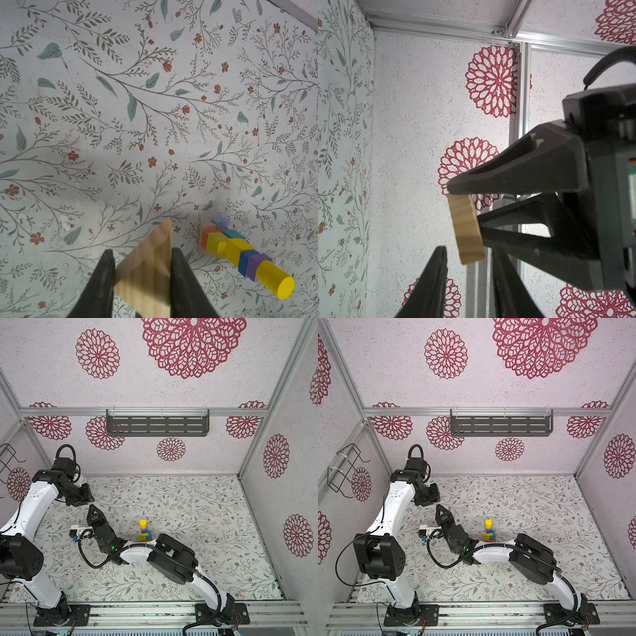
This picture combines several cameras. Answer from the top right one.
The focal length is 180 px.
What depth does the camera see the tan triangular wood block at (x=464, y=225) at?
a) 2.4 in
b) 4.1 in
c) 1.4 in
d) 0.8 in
b

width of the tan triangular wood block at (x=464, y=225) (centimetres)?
1.5 cm

